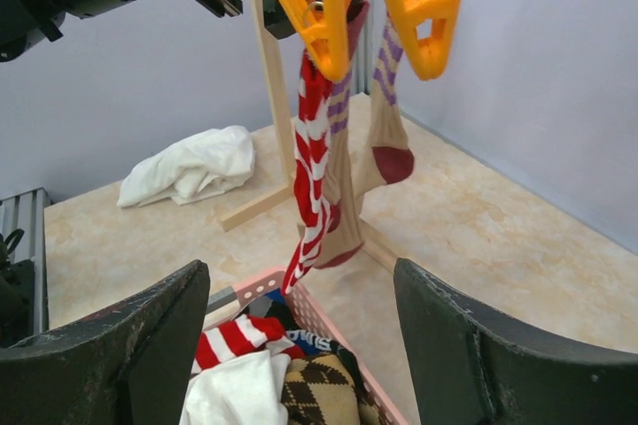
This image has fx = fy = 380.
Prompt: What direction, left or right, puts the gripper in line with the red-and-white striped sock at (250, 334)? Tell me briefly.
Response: Left for the red-and-white striped sock at (250, 334).

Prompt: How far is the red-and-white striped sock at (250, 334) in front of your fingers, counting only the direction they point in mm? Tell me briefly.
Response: 66 mm or so.

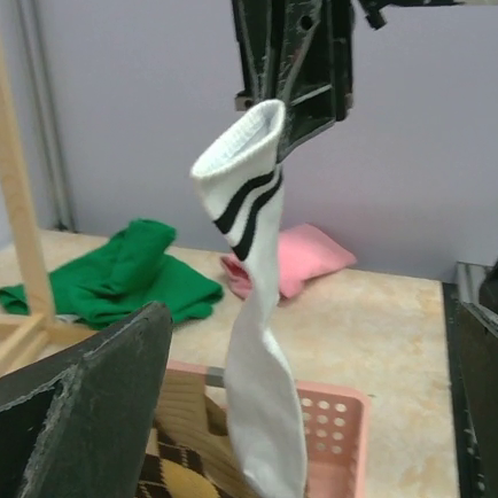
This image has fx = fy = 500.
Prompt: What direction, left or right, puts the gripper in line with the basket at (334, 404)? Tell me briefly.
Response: Right for the basket at (334, 404).

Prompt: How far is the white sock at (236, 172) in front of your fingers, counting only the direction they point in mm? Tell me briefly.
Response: 90 mm or so.

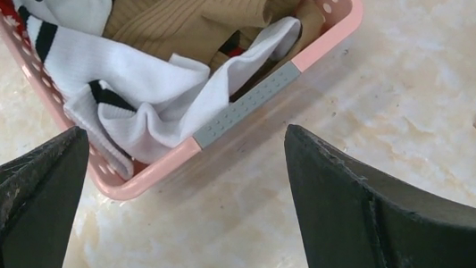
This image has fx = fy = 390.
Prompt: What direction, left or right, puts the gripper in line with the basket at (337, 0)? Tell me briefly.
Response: Right for the basket.

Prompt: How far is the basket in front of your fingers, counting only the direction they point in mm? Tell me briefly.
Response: 133 mm or so.

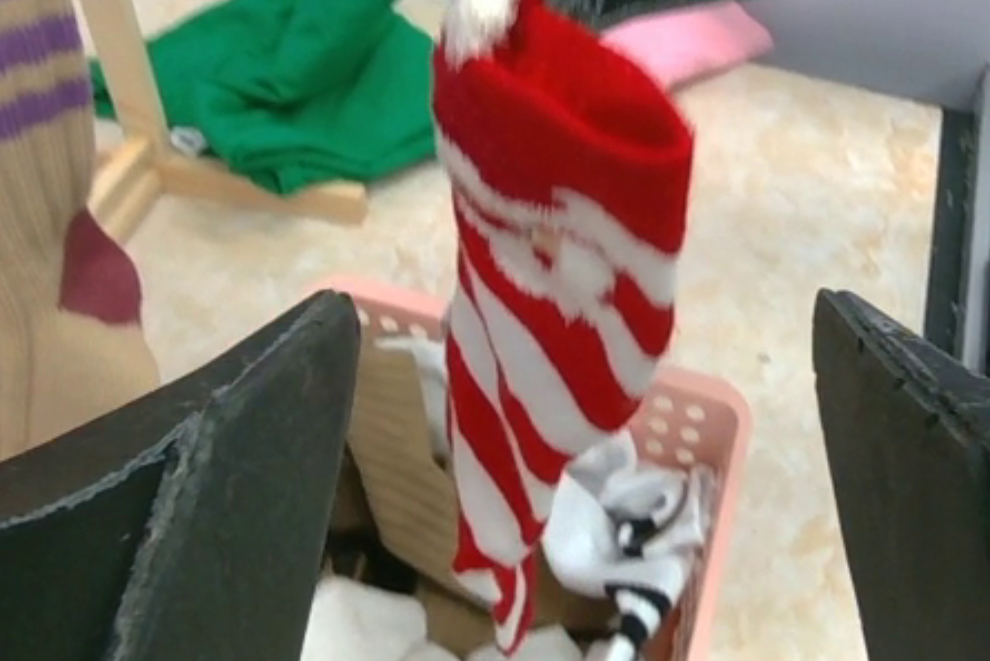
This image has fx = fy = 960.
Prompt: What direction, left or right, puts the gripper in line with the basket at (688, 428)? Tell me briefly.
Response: Right for the basket.

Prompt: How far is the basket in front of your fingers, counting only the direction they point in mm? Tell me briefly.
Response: 117 mm or so.

